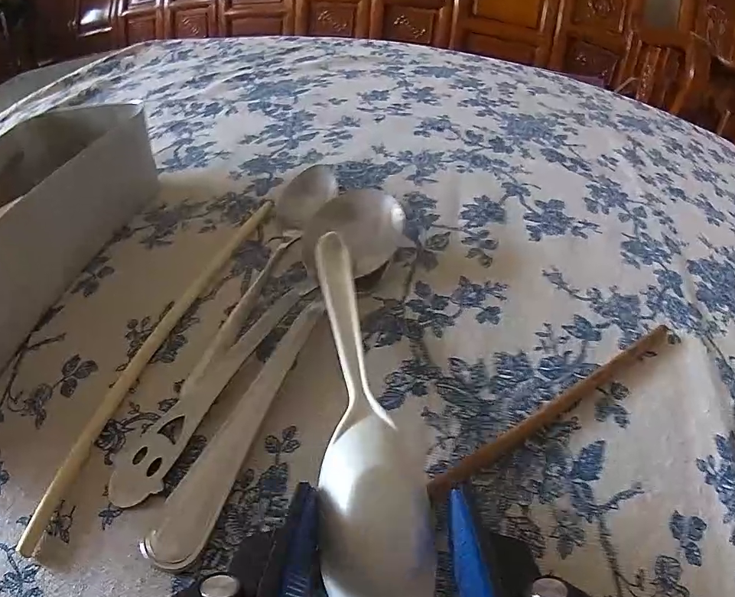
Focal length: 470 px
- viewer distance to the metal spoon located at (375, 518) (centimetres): 10
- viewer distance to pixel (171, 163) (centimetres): 29
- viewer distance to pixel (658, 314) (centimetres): 20
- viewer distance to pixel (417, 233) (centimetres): 23
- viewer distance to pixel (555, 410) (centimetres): 15
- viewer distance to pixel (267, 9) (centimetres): 121
